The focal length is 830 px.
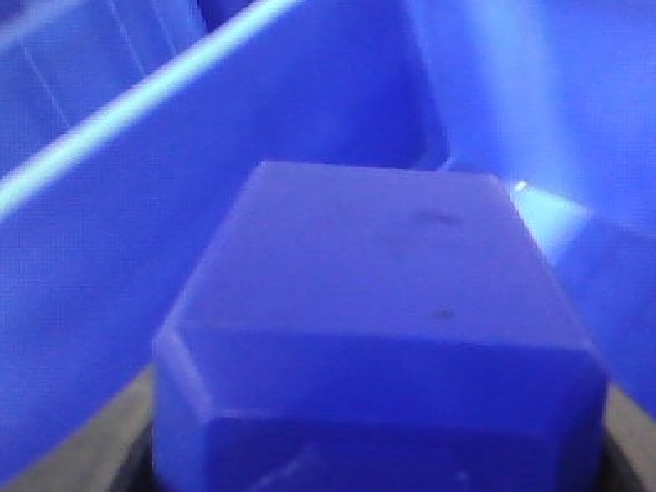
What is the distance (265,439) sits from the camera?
83mm

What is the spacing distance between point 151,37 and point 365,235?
19.34 inches

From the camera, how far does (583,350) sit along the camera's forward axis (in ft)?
0.28

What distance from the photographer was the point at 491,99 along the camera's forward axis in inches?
19.66

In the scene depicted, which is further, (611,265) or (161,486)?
(611,265)

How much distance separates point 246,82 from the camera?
43.7 centimetres

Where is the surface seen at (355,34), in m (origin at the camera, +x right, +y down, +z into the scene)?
(0.016, -0.125, 0.479)

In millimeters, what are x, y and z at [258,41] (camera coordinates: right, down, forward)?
(-37, -109, 433)

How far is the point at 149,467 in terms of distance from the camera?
0.09 m

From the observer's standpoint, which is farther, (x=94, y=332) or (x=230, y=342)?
(x=94, y=332)

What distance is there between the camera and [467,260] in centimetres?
10.8

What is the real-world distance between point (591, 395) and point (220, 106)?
0.37 m

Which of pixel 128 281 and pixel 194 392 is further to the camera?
pixel 128 281

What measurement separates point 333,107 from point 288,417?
419mm

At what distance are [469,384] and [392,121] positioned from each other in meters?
0.46

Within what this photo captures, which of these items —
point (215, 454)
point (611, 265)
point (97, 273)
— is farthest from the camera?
point (611, 265)

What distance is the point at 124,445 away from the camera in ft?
0.30

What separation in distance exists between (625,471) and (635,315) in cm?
40.1

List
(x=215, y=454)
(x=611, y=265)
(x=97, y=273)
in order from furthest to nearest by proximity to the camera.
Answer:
(x=611, y=265)
(x=97, y=273)
(x=215, y=454)

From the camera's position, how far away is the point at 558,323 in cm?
9.1

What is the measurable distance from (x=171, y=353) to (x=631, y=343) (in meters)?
0.41

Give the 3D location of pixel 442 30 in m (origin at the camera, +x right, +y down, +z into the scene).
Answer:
(0.069, -0.130, 0.488)

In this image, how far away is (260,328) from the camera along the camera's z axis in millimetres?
87
